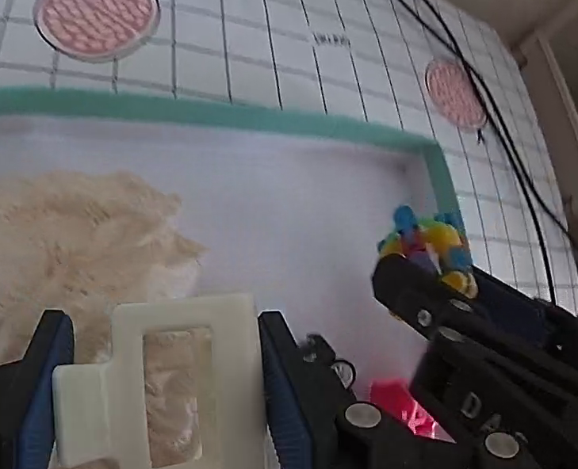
### Please tell me the depth of pixel x=322, y=319 as seen from the camera. Measure in m. Reply in plain English.
Approximately 0.216m.

### Depth to pixel x=373, y=459, please. Measure in m. Reply in plain English.
The camera is 0.072m from pixel x=373, y=459.

### From this vantage point, how far off is pixel x=420, y=205 (m)? Reply in plain English.
Estimated at 0.268m.

### Is pixel x=498, y=291 nearer to the point the photo was taken from than pixel x=336, y=65?
yes

### In three-dimensional space, how far apart are pixel x=498, y=291 and pixel x=121, y=315 (m)? Reply in plain English.
0.148m or so.

### Between pixel x=462, y=204 and pixel x=121, y=315, which is at greater depth? Reply in plain English.
Pixel x=462, y=204 is farther.

### Judging from the image, how far is pixel x=322, y=319 from pixel x=373, y=459 (m)? Reply in plain English.
Looks like 0.145m.

